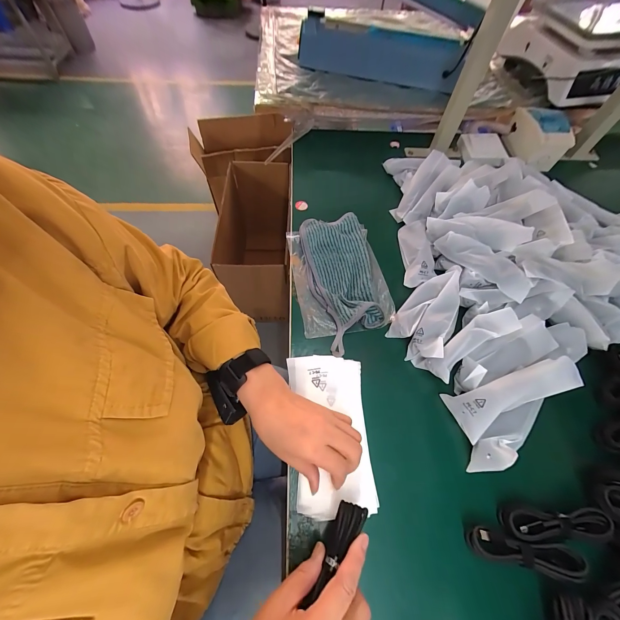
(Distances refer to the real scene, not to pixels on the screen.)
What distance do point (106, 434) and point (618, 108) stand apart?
951mm

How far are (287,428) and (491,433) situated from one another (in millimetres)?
253

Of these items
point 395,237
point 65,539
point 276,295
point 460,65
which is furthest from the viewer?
point 276,295

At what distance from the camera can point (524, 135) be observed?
1.951ft

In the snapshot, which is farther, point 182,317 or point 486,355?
point 486,355

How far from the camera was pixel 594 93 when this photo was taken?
0.569 m

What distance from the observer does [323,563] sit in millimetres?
258

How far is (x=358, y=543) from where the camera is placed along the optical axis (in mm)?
256

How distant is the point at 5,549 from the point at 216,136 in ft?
5.158

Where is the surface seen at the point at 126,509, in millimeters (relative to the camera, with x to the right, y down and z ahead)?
(-114, 124, 171)

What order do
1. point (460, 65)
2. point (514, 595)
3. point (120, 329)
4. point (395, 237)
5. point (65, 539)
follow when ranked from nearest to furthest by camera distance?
point (65, 539), point (120, 329), point (514, 595), point (395, 237), point (460, 65)

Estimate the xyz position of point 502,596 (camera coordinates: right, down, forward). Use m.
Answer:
(0.197, 0.294, 0.282)

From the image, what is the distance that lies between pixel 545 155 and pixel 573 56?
203mm

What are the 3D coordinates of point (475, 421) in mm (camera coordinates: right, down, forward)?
(203, 136, 336)

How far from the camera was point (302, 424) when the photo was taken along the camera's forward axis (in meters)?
0.285

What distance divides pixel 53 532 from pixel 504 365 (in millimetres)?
454

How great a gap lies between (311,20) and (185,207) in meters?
1.240

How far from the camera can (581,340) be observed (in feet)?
1.275

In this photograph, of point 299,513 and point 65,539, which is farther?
point 299,513

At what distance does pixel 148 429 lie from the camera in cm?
19.2

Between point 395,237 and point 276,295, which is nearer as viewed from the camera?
point 395,237

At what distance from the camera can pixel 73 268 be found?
17.9cm

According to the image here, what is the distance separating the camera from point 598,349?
0.398 meters
